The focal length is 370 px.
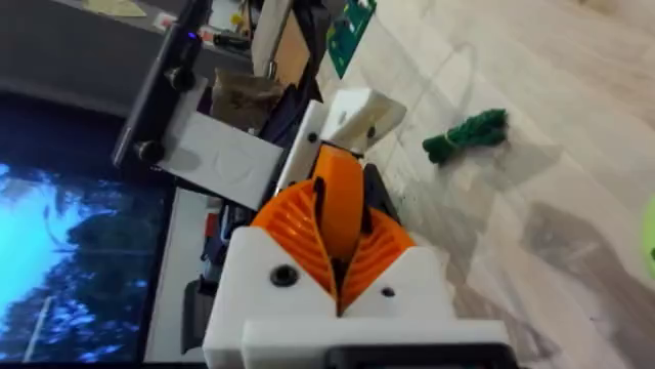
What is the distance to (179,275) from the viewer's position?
3.340 metres

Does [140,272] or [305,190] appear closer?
[305,190]

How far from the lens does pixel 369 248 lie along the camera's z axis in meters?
0.164

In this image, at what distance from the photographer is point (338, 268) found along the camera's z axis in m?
0.168

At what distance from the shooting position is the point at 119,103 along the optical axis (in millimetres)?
2783

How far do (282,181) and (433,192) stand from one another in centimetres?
20.7

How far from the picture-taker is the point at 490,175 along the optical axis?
35.3cm

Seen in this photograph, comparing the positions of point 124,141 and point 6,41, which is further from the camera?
point 6,41

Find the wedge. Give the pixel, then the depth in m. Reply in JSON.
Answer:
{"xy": [338, 209], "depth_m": 0.176}

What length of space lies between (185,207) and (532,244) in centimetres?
374.0

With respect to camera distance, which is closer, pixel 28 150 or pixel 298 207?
pixel 298 207

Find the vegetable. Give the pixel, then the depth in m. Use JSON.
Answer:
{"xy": [466, 134], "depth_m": 0.362}

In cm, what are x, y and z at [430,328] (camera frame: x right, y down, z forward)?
(3.0, 4.6, 11.5)

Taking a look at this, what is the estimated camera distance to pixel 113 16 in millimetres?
2553

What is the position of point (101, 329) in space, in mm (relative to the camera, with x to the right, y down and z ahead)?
(-1963, 1286, 3185)

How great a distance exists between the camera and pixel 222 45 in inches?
121.42

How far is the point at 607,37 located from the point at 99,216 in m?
3.931

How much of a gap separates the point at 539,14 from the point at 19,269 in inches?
164.12

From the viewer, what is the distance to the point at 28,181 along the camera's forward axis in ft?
10.203
